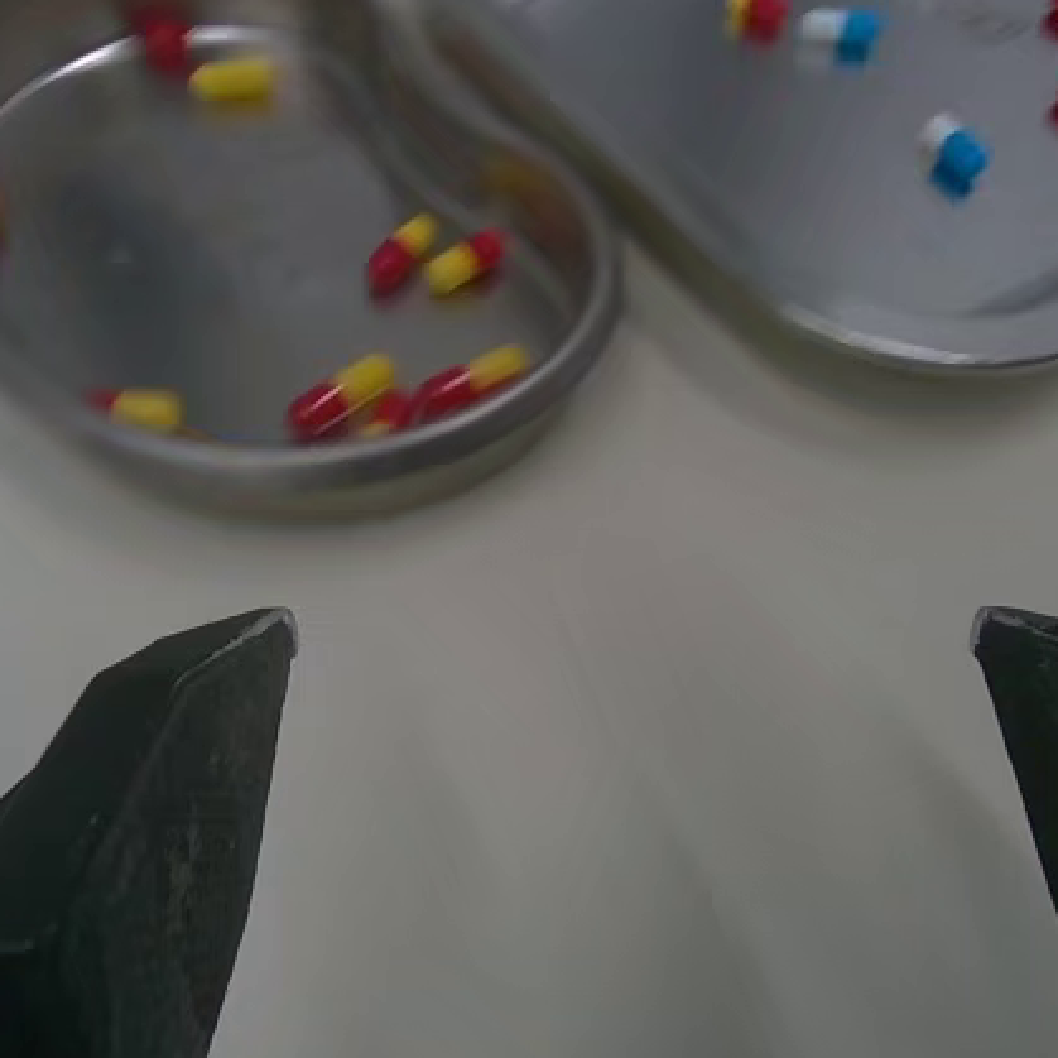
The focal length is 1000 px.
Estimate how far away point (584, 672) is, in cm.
17.0
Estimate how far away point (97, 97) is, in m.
0.243
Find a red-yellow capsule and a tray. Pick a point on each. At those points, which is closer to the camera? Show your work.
Red-yellow capsule: at (324, 407), depth ≈ 18.2 cm
Tray: at (188, 241), depth ≈ 22.1 cm
Depths: 18.2 < 22.1
Closer: red-yellow capsule
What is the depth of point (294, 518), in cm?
18.6
